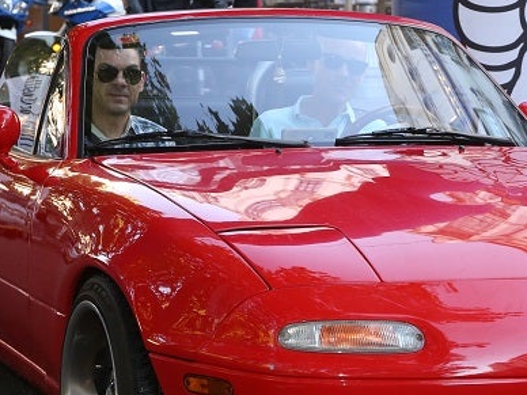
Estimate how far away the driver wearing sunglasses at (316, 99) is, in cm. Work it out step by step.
Endpoints: (254, 120), (357, 120)
True span ≈ 29.0 cm
Span in the image = 357 - 254 = 103 px
Focal length ≈ 1910 px
Depth = focal length * true span / span in the image = 1910 * 29.0 / 103 = 537.8 cm
